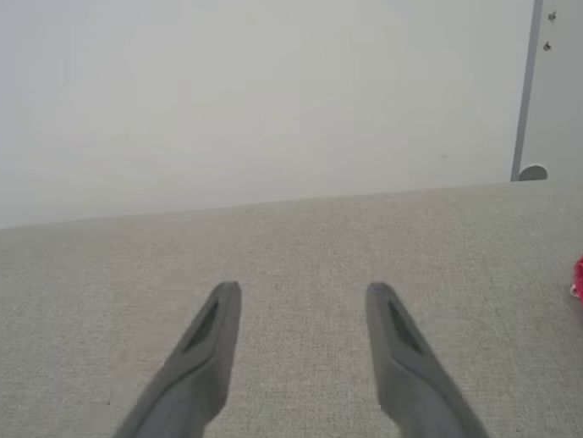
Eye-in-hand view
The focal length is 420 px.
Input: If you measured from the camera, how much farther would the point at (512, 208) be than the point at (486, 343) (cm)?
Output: Around 13 cm.
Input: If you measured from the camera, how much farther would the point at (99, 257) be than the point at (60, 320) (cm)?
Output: Around 8 cm.
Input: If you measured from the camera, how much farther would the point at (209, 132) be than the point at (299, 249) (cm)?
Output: Around 29 cm.
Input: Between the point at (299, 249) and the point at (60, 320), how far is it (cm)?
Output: Around 20 cm.
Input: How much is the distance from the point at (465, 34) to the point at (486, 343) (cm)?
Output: Around 44 cm.
